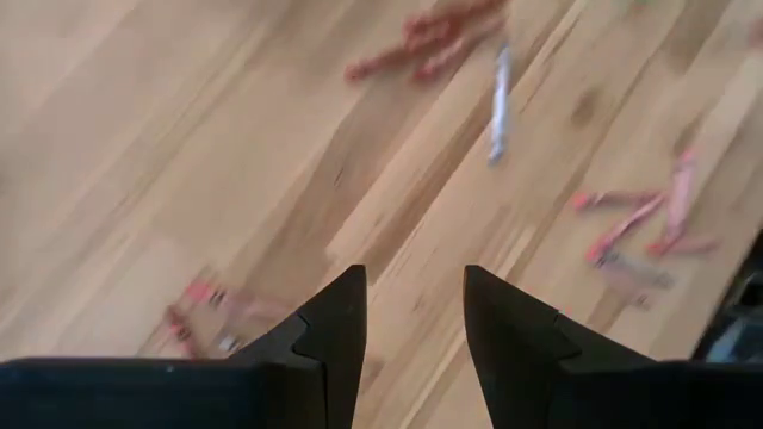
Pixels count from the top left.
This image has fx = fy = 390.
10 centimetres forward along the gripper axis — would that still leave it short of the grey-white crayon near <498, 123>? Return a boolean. True
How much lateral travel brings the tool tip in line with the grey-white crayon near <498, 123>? The side offset from the fingertips to the grey-white crayon near <498, 123> works out to 7.8 centimetres right.
